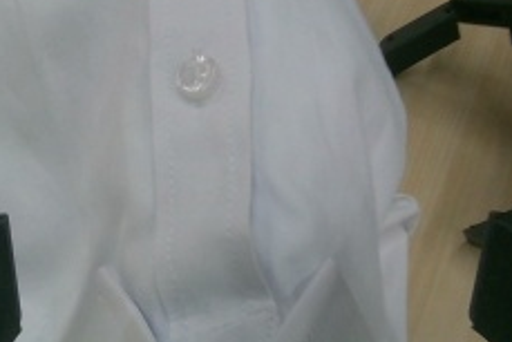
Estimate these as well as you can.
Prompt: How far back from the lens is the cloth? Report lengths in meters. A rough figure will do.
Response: 0.12

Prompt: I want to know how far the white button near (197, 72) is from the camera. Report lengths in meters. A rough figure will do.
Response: 0.12

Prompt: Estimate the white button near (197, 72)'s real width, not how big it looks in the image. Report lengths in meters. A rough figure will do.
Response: 0.01

